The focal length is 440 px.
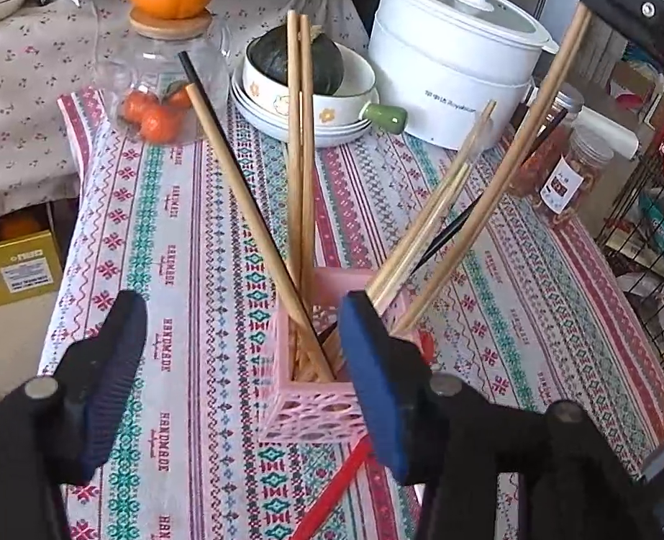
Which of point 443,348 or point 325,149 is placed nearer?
point 443,348

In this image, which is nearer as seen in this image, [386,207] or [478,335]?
[478,335]

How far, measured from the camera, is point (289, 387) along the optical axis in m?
0.20

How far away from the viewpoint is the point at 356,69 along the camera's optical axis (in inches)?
18.87

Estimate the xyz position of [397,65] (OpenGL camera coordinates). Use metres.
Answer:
(0.085, 0.233, -0.477)

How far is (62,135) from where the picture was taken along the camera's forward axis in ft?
1.59

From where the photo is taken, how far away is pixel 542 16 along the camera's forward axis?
58.7cm

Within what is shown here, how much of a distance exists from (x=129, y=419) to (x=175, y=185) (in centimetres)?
22.2

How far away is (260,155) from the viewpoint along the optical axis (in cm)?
44.4

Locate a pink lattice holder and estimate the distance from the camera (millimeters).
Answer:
[315,404], 223 millimeters

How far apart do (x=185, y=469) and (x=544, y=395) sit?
292mm

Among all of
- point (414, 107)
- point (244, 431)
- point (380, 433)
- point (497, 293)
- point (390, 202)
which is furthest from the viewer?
point (414, 107)

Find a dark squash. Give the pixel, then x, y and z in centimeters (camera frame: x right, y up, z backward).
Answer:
[329, 65], at (0.2, 20.9, -42.4)

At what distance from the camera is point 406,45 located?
45.3 centimetres

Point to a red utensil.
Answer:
(329,494)

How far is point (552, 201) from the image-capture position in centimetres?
48.4

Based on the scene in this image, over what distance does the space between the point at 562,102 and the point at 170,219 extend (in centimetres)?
43.3

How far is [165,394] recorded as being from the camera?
0.889 feet

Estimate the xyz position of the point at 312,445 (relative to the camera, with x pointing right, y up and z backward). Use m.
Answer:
(-0.008, -0.117, -0.280)

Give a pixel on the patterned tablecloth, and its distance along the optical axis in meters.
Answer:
[189,530], 0.222 meters

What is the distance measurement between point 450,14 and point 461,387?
43.5cm

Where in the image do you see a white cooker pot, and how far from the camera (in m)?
[459, 62], 0.435 m
